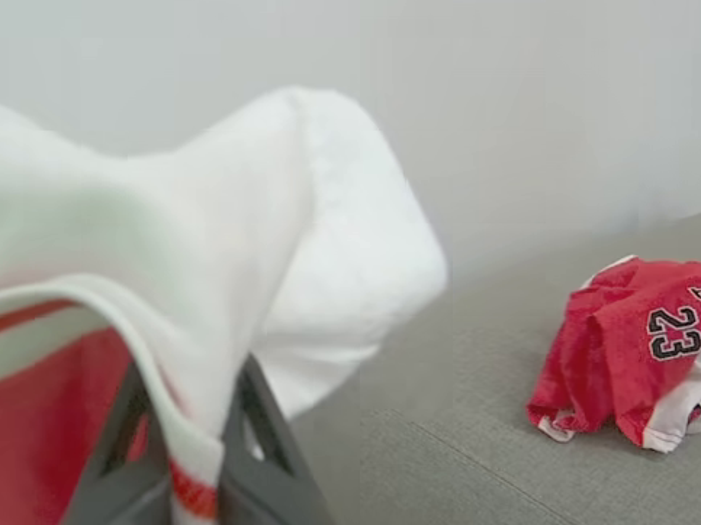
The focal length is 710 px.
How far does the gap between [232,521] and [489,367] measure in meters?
0.555

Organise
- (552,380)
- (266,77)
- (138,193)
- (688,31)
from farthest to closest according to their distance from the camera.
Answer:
(688,31), (266,77), (552,380), (138,193)

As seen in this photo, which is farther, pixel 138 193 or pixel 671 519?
pixel 671 519

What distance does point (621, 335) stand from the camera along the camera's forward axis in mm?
532

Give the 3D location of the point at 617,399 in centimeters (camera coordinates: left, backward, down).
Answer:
(-17.6, -52.7, 9.4)

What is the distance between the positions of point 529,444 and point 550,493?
4.1 centimetres

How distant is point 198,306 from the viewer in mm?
86

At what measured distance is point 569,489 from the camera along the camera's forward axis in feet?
1.690

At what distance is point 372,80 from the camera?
28.72 inches

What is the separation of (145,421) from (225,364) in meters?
0.013

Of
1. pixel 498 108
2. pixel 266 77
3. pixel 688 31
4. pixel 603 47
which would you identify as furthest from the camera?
pixel 688 31

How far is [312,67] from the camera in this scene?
2.194 feet

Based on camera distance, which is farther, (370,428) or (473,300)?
(473,300)

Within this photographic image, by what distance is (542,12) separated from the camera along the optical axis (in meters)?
0.886

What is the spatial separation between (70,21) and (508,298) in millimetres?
473

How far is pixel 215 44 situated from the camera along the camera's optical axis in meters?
0.580

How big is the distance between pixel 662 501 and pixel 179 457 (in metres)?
0.493

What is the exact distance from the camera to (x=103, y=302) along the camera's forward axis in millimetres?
84

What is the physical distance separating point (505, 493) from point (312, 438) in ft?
0.549

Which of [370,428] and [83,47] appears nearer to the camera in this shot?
[83,47]

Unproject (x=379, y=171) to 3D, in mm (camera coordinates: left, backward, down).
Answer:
(-4, -131, -16)

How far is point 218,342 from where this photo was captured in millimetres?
88

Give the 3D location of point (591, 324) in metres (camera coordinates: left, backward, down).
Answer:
(-0.165, -0.549, 0.045)
